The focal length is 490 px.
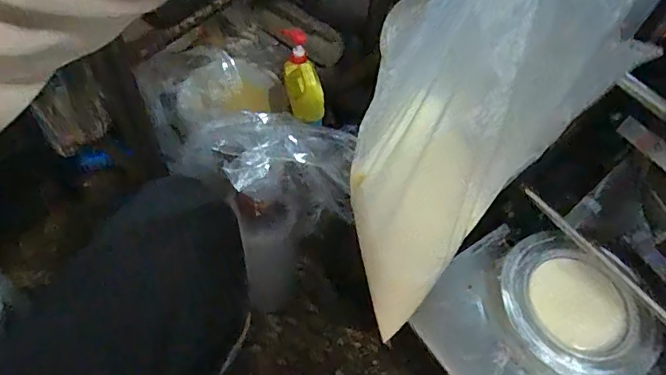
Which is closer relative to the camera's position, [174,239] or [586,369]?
[586,369]

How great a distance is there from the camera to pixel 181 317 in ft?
2.90

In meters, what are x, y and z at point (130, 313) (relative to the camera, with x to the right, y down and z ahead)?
(-0.357, 0.221, 0.856)

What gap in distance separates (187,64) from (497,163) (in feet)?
2.52

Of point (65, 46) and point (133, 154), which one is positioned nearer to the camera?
point (65, 46)

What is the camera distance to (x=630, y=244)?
0.42m

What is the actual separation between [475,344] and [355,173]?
168mm

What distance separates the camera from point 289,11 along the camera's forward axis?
3.342 ft

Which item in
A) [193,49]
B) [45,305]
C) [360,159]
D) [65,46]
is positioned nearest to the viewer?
[65,46]

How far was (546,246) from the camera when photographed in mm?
432

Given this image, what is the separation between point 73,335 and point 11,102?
2.323 ft

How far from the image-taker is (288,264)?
94.3cm

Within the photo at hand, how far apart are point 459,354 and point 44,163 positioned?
69.4cm

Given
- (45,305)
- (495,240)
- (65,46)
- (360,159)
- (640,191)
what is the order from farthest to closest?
1. (45,305)
2. (495,240)
3. (640,191)
4. (360,159)
5. (65,46)

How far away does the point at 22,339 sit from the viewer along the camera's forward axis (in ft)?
2.60

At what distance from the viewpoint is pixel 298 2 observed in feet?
3.29

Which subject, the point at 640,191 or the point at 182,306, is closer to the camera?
the point at 640,191

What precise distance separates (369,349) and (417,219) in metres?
0.63

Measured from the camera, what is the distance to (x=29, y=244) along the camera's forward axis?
82.4cm

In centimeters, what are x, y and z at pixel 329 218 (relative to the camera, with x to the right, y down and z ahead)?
(-0.7, 5.9, 93.7)

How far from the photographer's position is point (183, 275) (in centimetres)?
88.5

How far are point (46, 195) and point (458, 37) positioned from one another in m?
0.78

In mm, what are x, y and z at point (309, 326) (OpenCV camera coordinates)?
(-44, 258, 914)
